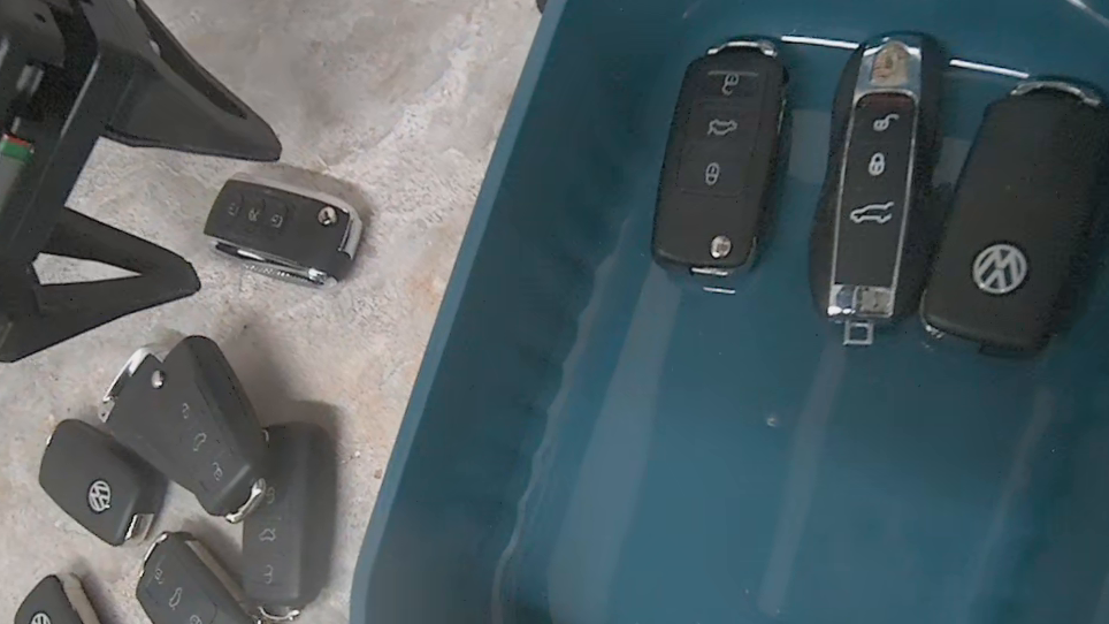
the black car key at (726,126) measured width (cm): 3.5
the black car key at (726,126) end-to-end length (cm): 7.0
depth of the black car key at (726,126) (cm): 23.6
